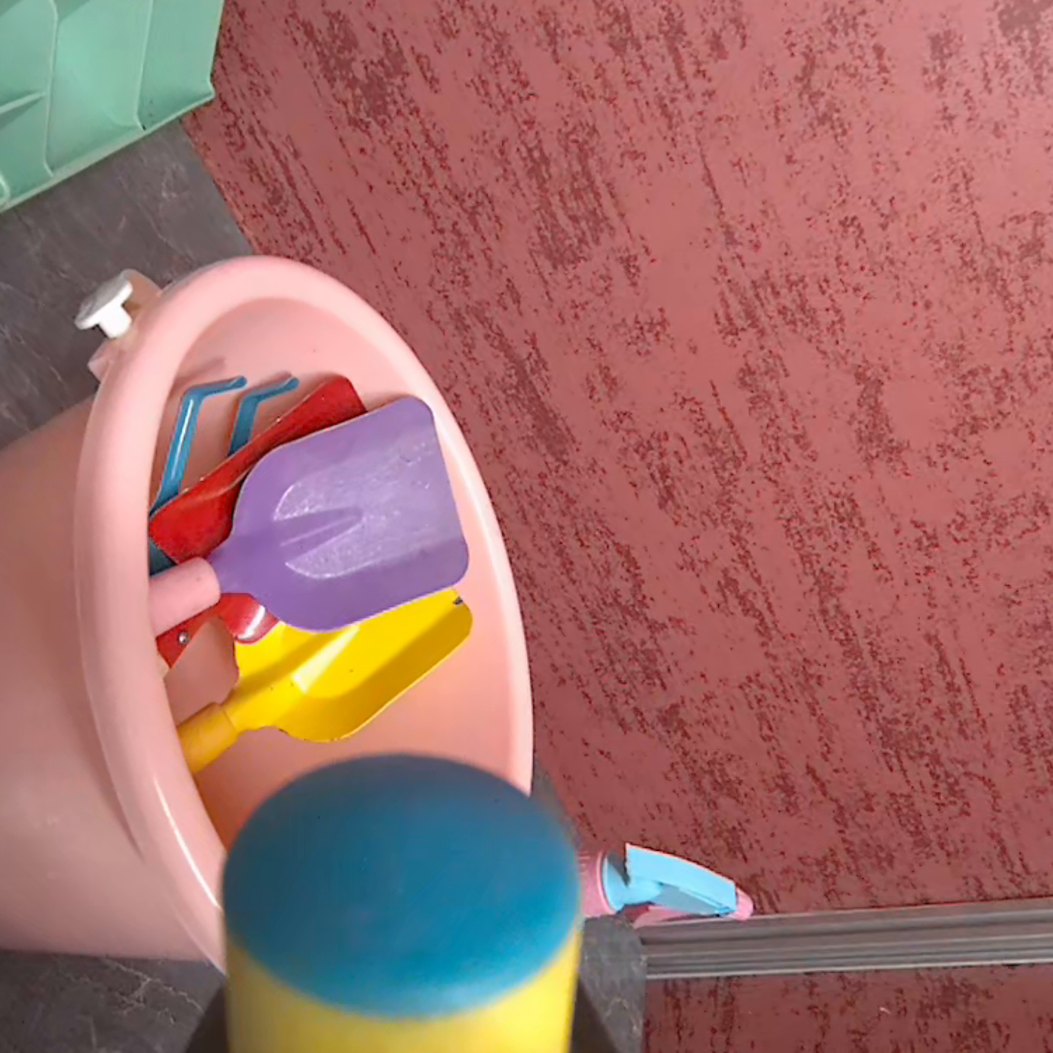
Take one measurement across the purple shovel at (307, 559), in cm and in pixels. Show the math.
Physical span ≈ 6.8 cm
Edge pixels: (267, 454), (334, 629)
Span in the image = √((334 − 267)² + (629 − 454)²) = 187 px
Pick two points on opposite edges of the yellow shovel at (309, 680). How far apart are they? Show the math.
Physical span ≈ 9.9 cm
Edge pixels: (209, 705), (459, 645)
Span in the image = √((459 − 209)² + (705 − 645)²) = 257 px
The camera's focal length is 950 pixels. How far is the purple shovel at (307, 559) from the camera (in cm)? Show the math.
Distance from the camera = focal length × physical span / span in the image = 950 × 6.8 / 187 = 34.5 cm
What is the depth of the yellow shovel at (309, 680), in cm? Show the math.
Distance from the camera = focal length × physical span / span in the image = 950 × 9.9 / 257 = 36.6 cm
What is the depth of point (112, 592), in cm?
20.6
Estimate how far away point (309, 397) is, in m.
0.347
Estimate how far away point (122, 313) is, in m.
0.245
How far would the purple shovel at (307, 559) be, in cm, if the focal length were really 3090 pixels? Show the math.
Distance from the camera = focal length × physical span / span in the image = 3090 × 6.8 / 187 = 112.4 cm
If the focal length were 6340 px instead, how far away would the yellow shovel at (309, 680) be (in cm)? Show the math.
Distance from the camera = focal length × physical span / span in the image = 6340 × 9.9 / 257 = 244.2 cm
